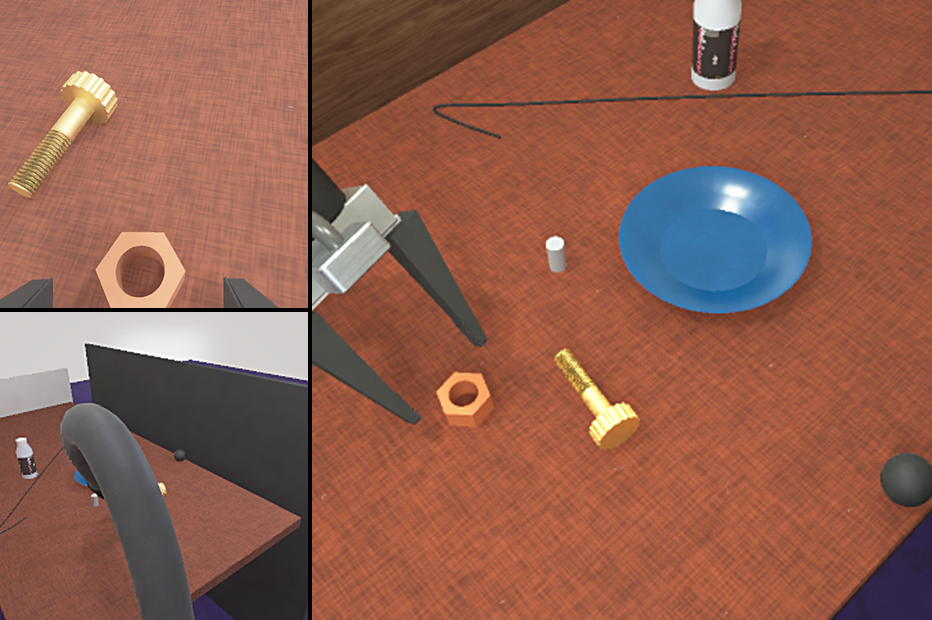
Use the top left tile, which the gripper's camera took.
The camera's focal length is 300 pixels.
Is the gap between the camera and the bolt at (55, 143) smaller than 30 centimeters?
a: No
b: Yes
b
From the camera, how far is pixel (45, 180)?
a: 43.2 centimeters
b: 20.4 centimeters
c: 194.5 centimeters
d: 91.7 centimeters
b
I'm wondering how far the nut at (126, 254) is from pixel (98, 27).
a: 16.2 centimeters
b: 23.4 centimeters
b
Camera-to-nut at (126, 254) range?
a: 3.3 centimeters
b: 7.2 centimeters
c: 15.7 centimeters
c
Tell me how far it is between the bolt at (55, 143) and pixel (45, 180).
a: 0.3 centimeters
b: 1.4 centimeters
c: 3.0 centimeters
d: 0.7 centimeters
c
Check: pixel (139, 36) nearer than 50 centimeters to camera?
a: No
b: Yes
b
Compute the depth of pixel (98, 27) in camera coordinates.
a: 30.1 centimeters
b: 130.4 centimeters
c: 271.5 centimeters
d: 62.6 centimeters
a
